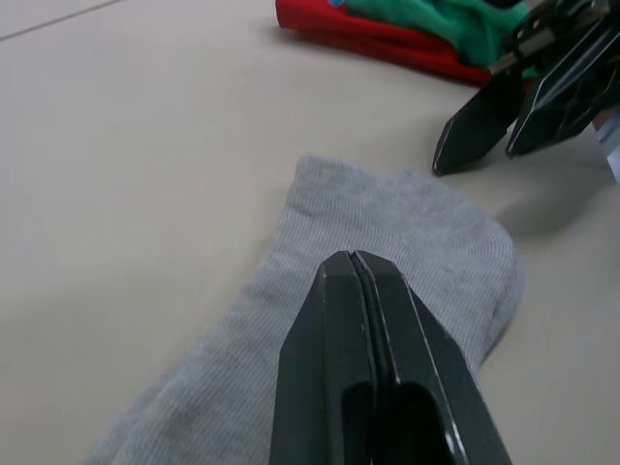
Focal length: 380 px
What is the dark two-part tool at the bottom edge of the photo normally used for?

It is a gripper, used for grasping and picking up objects.

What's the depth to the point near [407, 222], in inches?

5.6

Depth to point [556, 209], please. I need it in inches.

7.8

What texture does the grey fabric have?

Fine ribbed lines

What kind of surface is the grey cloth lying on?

A plain, pale flat surface

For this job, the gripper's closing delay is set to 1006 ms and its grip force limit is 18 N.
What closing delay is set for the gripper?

The gripper's closing delay is set to 1006 ms.

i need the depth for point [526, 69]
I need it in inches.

8.2

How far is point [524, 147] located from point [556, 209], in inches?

2.3

